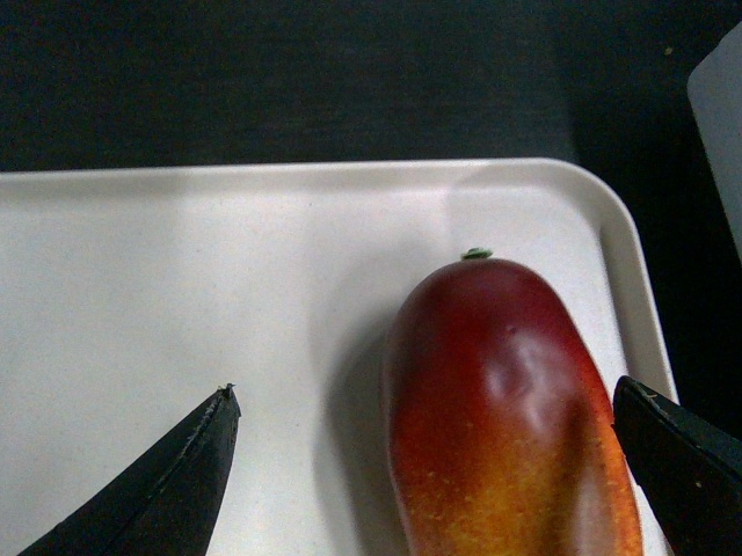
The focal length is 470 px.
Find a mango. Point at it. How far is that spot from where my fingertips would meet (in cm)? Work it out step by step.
Where the fingertips would meet: pixel (422, 393), depth ≈ 10.0 cm
Mango: pixel (510, 417), depth ≈ 10.3 cm
Forward = object depth - fingertip depth = 10.3 - 10.0 = 0.3 cm
Right of the fingertips ≈ 2.0 cm
Down from the fingertips ≈ 0.6 cm
Straight-line distance = sqrt(forward^2 + right^2 + down^2) = sqrt(0.3^2 + 2.0^2 + 0.6^2) = 2.1 cm
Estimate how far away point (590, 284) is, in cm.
17.2
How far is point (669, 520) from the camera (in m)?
0.08
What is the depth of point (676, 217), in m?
0.18
